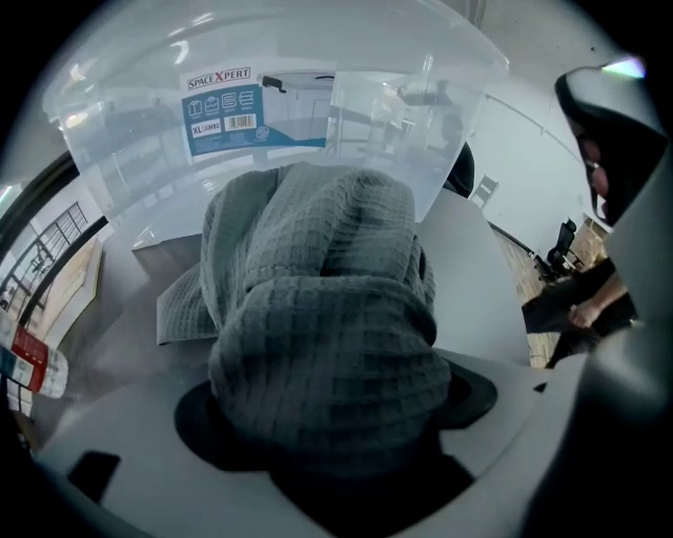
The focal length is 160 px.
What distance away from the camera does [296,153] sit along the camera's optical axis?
135 millimetres

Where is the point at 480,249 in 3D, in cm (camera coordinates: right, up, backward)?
(28.8, 4.6, -26.0)

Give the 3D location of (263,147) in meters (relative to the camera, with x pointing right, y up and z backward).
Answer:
(-0.073, 0.120, -0.121)

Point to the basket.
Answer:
(262, 117)

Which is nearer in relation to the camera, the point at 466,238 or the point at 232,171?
the point at 232,171

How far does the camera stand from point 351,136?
134mm

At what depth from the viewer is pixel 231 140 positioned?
0.345ft

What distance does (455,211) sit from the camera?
36.3 cm

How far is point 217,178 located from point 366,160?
16.5 centimetres

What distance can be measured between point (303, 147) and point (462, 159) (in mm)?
1677

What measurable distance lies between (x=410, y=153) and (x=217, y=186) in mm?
229

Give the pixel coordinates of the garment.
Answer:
(325, 336)

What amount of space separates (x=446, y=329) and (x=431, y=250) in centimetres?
13.5

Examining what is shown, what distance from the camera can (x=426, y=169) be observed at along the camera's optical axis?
0.18 metres

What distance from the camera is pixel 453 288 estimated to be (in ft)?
0.61

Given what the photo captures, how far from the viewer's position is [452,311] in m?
0.16

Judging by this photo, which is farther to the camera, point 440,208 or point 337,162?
point 440,208

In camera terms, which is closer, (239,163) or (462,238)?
(239,163)

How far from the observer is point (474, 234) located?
0.975 feet
